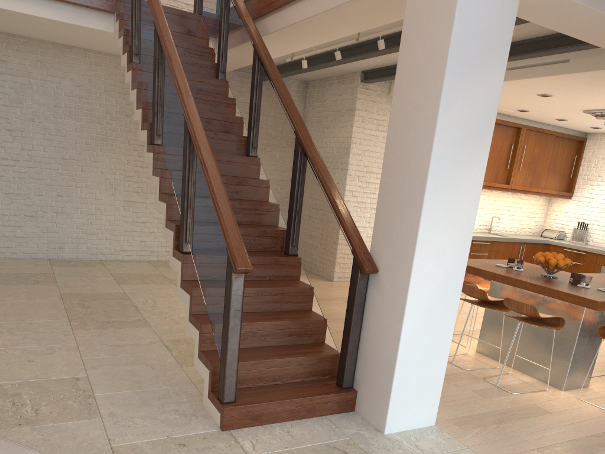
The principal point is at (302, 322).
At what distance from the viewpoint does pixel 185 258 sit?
12.5 ft

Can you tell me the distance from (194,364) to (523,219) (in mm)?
8097

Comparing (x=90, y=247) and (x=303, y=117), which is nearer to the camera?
(x=90, y=247)

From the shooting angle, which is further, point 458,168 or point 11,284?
point 11,284

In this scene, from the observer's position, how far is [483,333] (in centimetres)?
529

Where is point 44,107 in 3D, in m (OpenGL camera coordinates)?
(-3.45, 2.87, -6.88)

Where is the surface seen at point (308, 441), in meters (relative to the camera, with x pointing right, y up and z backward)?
(0.03, -0.74, -3.20)

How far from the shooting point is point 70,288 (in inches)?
238

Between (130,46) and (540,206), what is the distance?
7806 mm

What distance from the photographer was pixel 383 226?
3.31 m

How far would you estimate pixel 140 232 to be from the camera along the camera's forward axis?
7951mm

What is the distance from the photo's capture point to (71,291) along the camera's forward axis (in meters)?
5.94

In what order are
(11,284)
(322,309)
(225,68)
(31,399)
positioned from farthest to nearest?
(11,284)
(225,68)
(322,309)
(31,399)

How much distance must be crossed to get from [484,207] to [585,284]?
5102mm

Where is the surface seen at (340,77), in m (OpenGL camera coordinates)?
(0.57, 3.65, -7.64)

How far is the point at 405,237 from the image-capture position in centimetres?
314

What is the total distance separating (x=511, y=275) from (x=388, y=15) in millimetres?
2398

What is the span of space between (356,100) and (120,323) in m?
4.66

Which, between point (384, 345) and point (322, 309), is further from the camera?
point (322, 309)

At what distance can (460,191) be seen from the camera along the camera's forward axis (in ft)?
10.1

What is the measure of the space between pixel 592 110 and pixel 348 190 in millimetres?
3406

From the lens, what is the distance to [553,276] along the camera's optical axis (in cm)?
473

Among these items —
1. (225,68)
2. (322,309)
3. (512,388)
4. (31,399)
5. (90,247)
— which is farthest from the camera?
(90,247)
